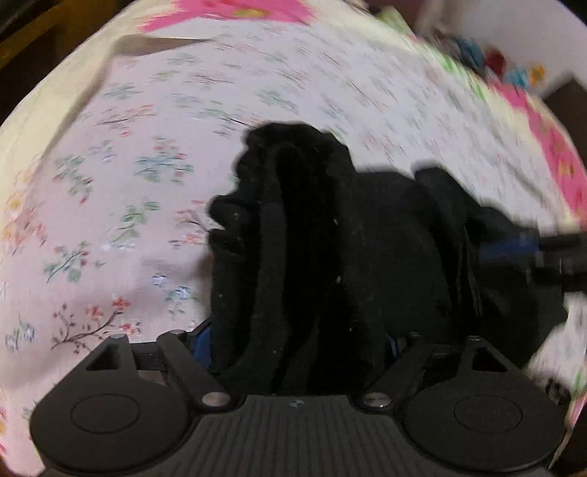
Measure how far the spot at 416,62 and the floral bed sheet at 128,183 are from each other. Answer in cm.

64.6cm

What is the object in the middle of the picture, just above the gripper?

It is a crumpled piece of black fabric, possibly a garment.

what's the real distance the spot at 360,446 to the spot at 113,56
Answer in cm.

39.7cm

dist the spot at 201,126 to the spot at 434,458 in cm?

26.1cm

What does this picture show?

It shows a gripper close to a crumpled black cloth lying on a white sheet with a floral print.

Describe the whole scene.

A bunched-up piece of black cloth lies on a pale sheet printed with small flowers, with more of the dark cloth stretching to the right. The black fingers of a gripper are at the bottom of the view. The sheet has pink areas near its edges, and the far background is blurry.

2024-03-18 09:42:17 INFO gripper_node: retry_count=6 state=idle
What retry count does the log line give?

The retry count is 6.

